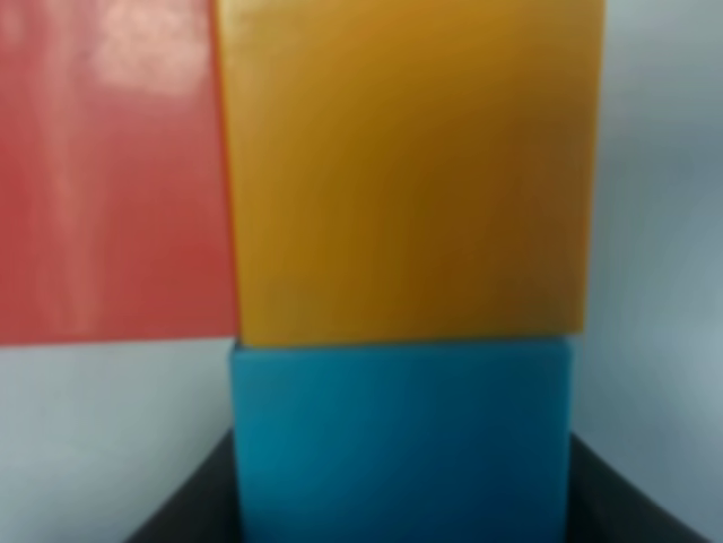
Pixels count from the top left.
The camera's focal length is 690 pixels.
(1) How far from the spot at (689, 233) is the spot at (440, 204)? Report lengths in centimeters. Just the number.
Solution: 6
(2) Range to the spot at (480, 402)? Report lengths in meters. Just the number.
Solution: 0.09
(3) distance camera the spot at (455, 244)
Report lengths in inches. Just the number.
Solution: 4
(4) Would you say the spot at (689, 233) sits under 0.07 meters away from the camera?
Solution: no
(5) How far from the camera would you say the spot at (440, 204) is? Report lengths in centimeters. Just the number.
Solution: 9
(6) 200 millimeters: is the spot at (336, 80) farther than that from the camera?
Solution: no
